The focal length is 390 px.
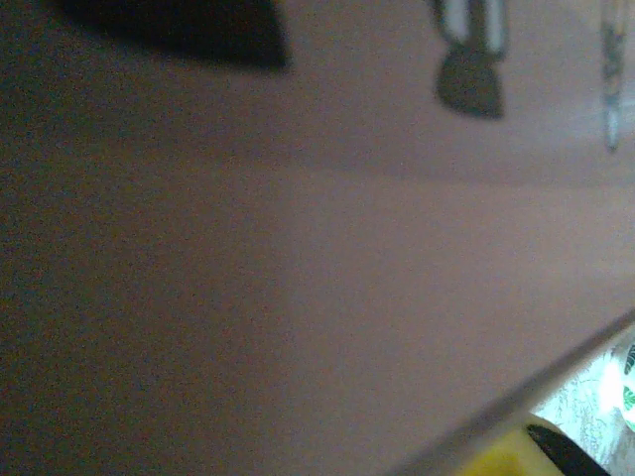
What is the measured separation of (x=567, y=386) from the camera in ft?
0.87

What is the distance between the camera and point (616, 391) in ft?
1.06

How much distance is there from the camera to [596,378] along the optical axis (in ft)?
1.02

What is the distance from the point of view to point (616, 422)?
359 millimetres
